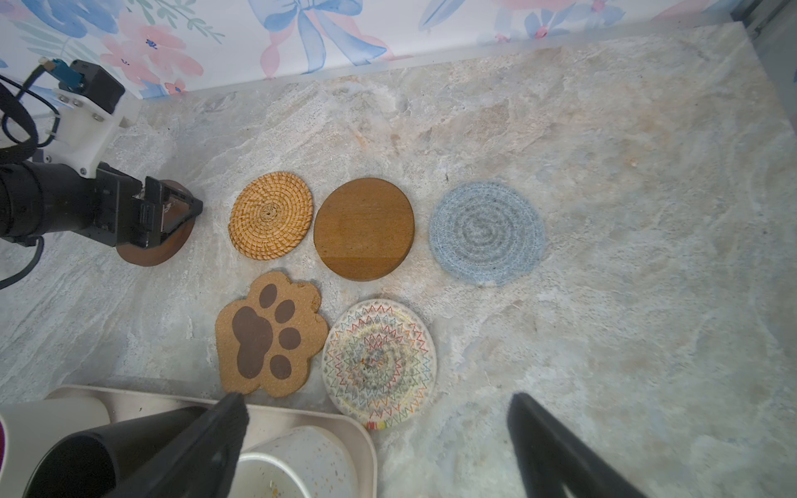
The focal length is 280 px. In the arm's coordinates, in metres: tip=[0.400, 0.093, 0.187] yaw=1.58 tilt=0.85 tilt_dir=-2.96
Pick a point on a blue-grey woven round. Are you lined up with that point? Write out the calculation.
Blue-grey woven round: at (486, 233)
Spot straight below the gripper: (410, 381)
Error right in the picture: about 0.081 m
Error up in the picture: about 0.124 m
Picture right, in the arm's axes = (cos(yaw), sin(yaw)) = (cos(1.58), sin(1.58)) = (-0.009, 1.000)
Picture up, in the arm's axes = (-sin(yaw), cos(yaw)) = (-1.000, -0.009)
Move = error right * picture right + error up * picture up = 0.081 * (-0.009, 1.000) + 0.124 * (-1.000, -0.009) = (-0.125, 0.080) m
Target = tip + move = (0.400, 0.093) + (-0.125, 0.080) = (0.275, 0.173) m
Length of the move = sqrt((-0.125)^2 + 0.080^2) = 0.148 m
Lined up (within 0.02 m)? 0.148 >= 0.02, so no
